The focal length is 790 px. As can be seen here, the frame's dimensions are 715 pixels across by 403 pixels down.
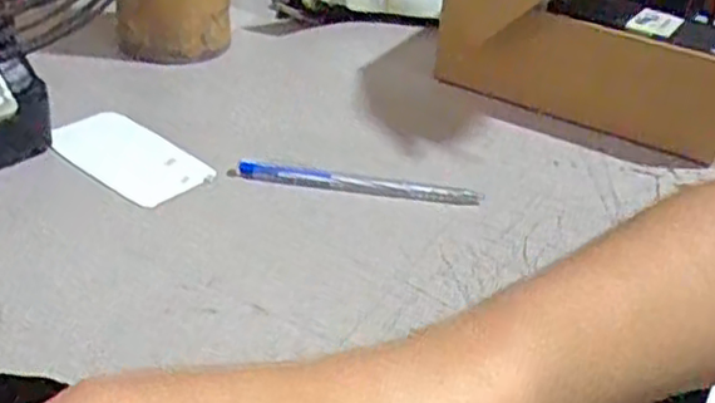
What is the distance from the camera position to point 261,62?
1.870ft

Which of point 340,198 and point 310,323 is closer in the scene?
point 310,323

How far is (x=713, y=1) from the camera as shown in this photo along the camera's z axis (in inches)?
29.81

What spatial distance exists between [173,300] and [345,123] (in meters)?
0.19

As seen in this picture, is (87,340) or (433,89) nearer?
(87,340)

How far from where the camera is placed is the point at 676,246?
0.928 ft

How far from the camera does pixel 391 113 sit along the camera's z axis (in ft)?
1.75

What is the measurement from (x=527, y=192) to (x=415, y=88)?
0.14 meters

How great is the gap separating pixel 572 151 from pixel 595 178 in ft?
0.09

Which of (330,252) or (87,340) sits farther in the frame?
(330,252)

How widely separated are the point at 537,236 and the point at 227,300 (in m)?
0.17

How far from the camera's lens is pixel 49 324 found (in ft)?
1.15

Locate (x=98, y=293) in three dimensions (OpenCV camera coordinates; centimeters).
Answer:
(-11.9, 4.2, 36.7)

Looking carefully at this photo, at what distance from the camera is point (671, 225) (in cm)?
29.5

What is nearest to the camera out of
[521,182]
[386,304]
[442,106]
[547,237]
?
[386,304]

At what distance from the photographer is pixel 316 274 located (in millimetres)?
388

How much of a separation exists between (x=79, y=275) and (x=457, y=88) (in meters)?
0.30

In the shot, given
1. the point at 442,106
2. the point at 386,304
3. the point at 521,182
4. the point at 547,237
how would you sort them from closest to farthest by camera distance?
the point at 386,304 < the point at 547,237 < the point at 521,182 < the point at 442,106

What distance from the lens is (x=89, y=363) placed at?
0.33 metres

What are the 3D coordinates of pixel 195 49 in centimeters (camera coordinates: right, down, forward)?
(-11.7, -10.9, 57.2)

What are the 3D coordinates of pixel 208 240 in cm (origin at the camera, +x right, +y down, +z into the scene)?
(-7.5, 2.0, 40.4)

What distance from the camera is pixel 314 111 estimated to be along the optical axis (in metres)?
0.52

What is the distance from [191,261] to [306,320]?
0.224ft
